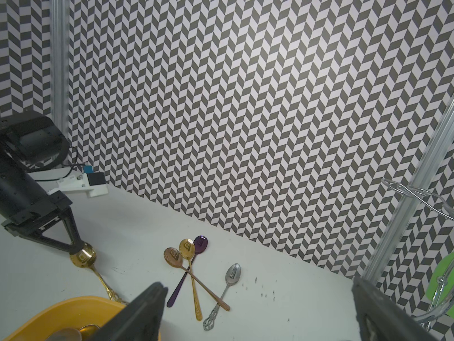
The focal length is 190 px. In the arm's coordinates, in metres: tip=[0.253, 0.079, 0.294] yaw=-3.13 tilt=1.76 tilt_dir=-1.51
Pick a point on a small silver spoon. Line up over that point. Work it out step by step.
Small silver spoon: at (233, 272)
Going straight down, the gripper lands: below the image
Gap right in the image ≈ 0.043 m
Gap up in the image ≈ 0.341 m
Image right, in the arm's axes = (cos(yaw), sin(yaw)) = (cos(-3.13), sin(-3.13)) = (-1.000, -0.012)
Image up, in the arm's axes = (-sin(yaw), cos(yaw)) = (0.012, -1.000)
Move = gap right * image right + gap up * image up = 0.043 * (-1.000, -0.012) + 0.341 * (0.012, -1.000) = (-0.039, -0.342) m
Target = tip + move = (0.253, 0.079) + (-0.039, -0.342) = (0.214, -0.263) m
Distance to move = sqrt((-0.039)^2 + (-0.342)^2) = 0.344 m
Lined up to begin with (within 0.02 m)? 0.344 >= 0.02, so no
